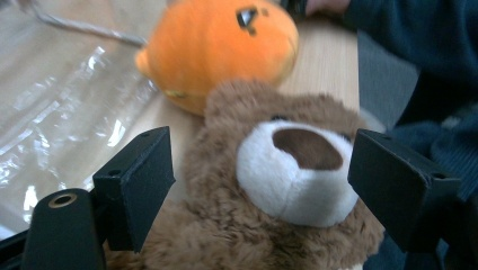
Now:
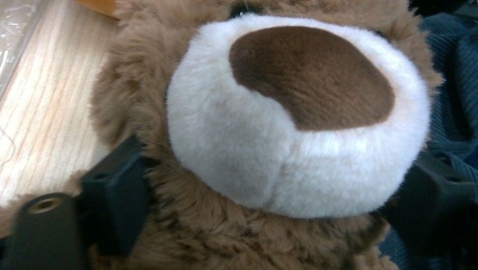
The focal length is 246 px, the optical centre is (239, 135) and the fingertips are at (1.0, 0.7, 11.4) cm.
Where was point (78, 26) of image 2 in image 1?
[166, 115]
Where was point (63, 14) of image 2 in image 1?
[159, 107]
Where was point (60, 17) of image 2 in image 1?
[157, 109]
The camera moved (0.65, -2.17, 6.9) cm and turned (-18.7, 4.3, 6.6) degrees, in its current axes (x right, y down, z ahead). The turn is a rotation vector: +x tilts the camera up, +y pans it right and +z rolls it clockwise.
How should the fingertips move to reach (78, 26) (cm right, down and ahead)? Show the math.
Same point in image 1: (166, 115)
Lens distortion: small
Corrected for the turn = (166, 115) rotated by (18.7, -4.3, -6.6) degrees = (131, 38)
Disparity in x = 131 - 78 = 53 px
Pixels from centre = 131 - 239 = -108 px
Depth = (focal length · move right - pixels from centre · move ahead) / disparity = (246 · 0.65 - (-108) · 6.9) / 53 = (159.9 - (-745.2)) / 53 = 905.1 / 53 = 17.1 cm
Right of the camera ≈ -11.3 cm
Down from the camera ≈ -7.7 cm
From the fingertips = (right, down, depth) - fingertips = (-11.3, -7.7, 17.1) - (1.0, 0.7, 11.4) = (-12.3, -8.4, 5.7) cm
Between the fingers? no
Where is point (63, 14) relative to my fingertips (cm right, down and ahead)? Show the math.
Same point in image 1: (159, 107)
Lens distortion: small
Corrected for the turn = (159, 107) rotated by (18.7, -4.3, -6.6) degrees = (121, 29)
Disparity in x = 121 - 63 = 58 px
Pixels from centre = 121 - 239 = -118 px
Depth = (focal length · move right - pixels from centre · move ahead) / disparity = (246 · 0.65 - (-118) · 6.9) / 58 = (159.9 - (-814.2)) / 58 = 974.1 / 58 = 16.8 cm
Right of the camera ≈ -12.1 cm
Down from the camera ≈ -8.4 cm
From the fingertips = (right, down, depth) - fingertips = (-12.1, -8.4, 16.8) - (1.0, 0.7, 11.4) = (-13.1, -9.1, 5.4) cm
Between the fingers? no
